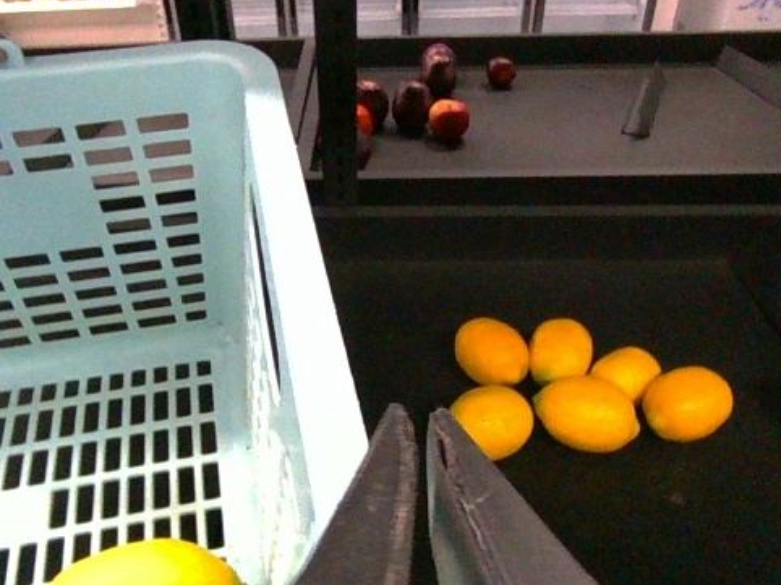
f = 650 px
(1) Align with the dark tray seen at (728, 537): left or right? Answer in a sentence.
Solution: The side of the gripper that the dark tray seen at (728, 537) is on is the right.
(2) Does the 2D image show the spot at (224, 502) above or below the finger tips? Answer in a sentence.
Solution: The spot at (224, 502) appears below the finger tips in the 2D image.
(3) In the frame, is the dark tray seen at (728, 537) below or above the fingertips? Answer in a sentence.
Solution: The dark tray seen at (728, 537) appears below the fingertips in the frame.
